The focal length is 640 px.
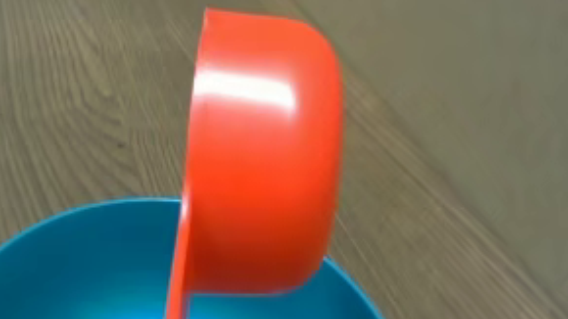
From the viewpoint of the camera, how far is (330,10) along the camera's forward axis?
0.710m

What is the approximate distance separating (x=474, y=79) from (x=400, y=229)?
137mm

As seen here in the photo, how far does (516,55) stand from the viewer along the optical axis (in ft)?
1.593

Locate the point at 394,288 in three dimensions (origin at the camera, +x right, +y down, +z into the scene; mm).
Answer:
(70, 84, 424)

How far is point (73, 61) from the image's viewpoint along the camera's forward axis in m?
0.549

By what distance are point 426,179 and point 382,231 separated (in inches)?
3.47

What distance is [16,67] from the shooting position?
1.709 ft

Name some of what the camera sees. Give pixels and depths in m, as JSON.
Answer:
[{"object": "round orange-red plastic scoop", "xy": [257, 153], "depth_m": 0.112}]

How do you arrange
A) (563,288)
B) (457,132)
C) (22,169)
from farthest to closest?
(457,132)
(563,288)
(22,169)

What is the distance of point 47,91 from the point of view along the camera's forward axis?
503mm

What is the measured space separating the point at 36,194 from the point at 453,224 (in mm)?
304

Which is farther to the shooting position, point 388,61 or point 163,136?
point 388,61

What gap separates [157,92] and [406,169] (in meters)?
0.217

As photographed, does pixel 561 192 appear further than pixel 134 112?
No

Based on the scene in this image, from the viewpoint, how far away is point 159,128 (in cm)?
50.1

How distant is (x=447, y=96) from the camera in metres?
0.547

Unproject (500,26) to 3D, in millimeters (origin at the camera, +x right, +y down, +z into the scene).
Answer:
(156, -97, 498)

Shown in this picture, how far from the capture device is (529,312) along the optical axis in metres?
0.441
